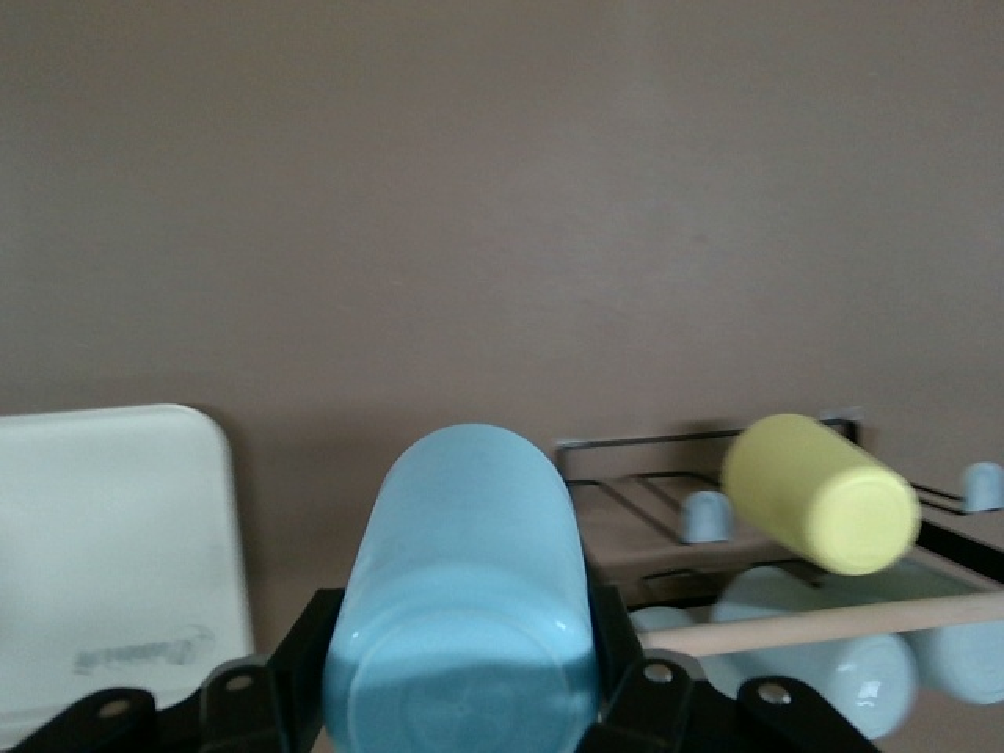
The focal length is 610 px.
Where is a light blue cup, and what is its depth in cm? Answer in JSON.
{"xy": [461, 650], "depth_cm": 11.5}
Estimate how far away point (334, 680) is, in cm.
11.8
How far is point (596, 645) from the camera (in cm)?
13.3
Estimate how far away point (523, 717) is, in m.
0.117
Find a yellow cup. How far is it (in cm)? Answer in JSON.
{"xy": [796, 479], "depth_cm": 31.5}
